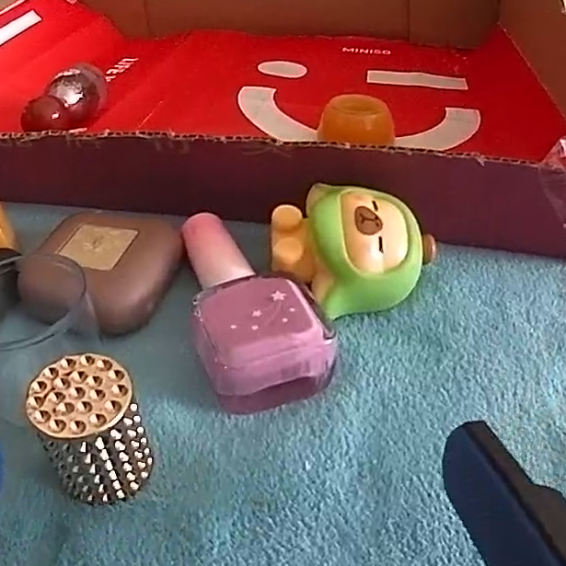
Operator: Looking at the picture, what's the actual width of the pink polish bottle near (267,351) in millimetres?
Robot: 33 mm.
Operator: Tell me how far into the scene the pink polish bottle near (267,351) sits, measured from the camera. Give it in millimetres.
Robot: 146 mm.
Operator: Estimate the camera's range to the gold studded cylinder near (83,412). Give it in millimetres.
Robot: 119 mm.
